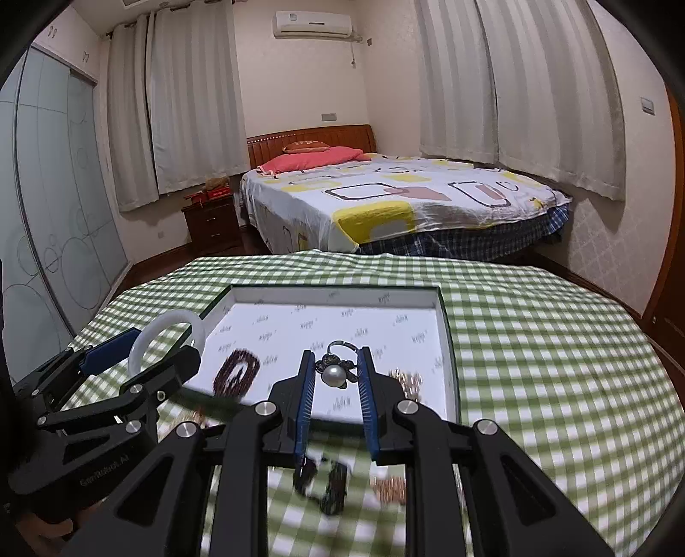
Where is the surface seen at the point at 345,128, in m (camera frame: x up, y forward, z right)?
(1.762, 2.400, 0.120)

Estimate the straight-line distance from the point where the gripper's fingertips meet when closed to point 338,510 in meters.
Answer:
0.133

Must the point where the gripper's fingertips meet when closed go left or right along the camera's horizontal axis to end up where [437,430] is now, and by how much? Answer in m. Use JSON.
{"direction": "right", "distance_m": 0.029}

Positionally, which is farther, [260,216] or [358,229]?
[260,216]

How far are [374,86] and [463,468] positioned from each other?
3118 millimetres

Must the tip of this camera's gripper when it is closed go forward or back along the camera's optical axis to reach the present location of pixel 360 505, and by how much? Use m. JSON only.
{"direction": "forward", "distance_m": 0.026}

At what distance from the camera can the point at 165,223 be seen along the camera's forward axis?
2.113m

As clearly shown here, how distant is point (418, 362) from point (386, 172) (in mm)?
1205

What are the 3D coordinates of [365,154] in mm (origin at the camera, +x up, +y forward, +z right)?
(1391, 2350, 313)

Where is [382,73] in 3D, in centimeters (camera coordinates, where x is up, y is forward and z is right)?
(224.7, 194.2, 49.9)

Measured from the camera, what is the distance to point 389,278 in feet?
1.375

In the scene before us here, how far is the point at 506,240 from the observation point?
0.848 m

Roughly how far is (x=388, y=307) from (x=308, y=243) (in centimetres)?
45.4

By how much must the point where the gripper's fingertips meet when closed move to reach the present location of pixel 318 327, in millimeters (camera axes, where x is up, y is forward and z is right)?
(-8, 223, -22)

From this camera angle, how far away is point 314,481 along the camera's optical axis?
0.178 metres

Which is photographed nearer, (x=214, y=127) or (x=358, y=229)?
(x=358, y=229)

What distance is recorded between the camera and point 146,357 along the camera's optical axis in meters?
0.327

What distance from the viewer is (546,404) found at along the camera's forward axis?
19.0cm

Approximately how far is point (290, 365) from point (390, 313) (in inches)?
6.01

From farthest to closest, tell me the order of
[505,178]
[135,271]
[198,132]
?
[135,271] → [198,132] → [505,178]

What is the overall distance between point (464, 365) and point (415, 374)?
72 millimetres

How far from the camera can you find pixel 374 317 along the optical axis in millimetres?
356

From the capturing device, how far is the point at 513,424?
0.611 feet

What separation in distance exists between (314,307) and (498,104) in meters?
1.789

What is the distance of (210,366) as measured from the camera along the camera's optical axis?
304mm

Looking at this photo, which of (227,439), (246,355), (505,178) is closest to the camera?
(227,439)

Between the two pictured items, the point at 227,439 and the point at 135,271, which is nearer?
the point at 227,439
